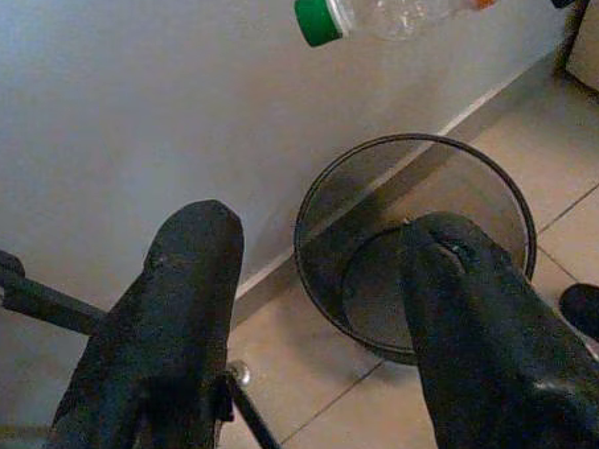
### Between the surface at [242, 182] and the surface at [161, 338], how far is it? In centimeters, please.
54.9cm

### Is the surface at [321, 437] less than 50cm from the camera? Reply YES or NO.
NO

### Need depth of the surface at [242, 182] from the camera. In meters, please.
0.607m

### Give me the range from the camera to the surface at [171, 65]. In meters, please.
0.423m

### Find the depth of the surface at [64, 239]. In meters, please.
0.484m

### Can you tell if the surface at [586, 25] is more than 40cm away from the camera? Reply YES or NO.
YES

